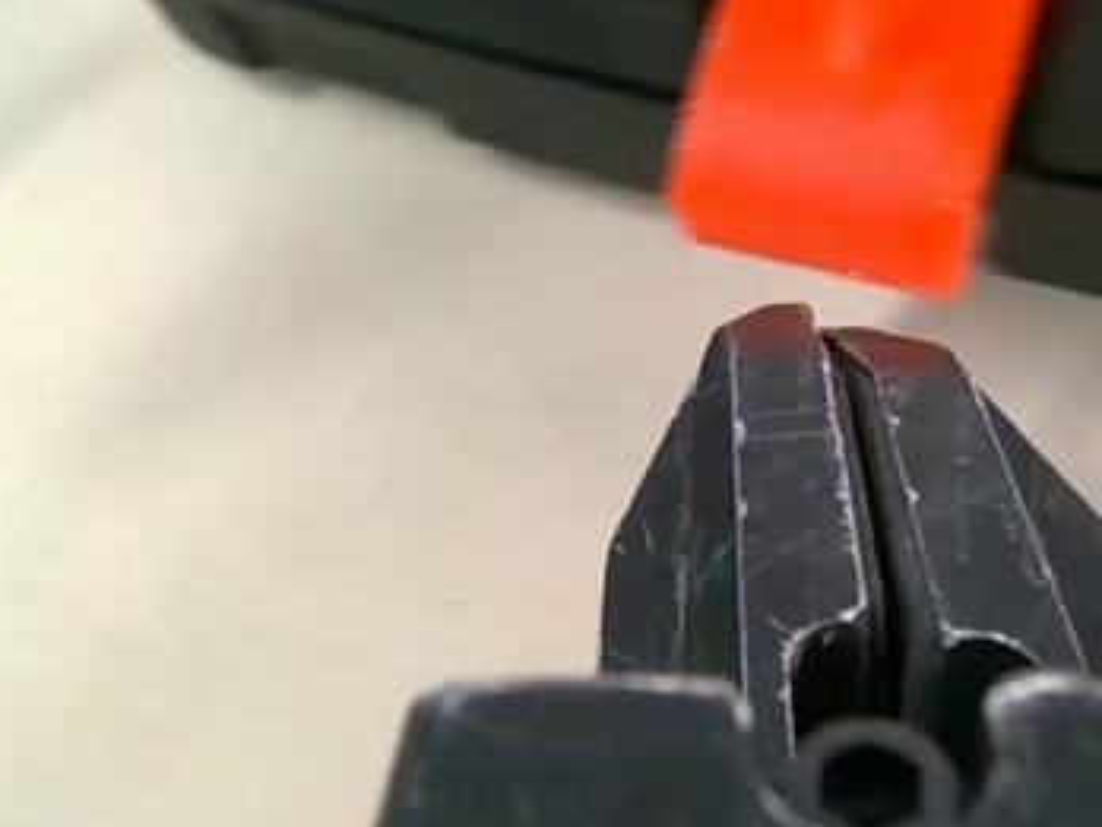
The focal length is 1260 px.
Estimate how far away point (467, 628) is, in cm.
14.2
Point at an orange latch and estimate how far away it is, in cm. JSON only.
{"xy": [862, 58], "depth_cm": 10.9}
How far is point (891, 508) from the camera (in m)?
0.074
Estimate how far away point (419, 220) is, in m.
0.175
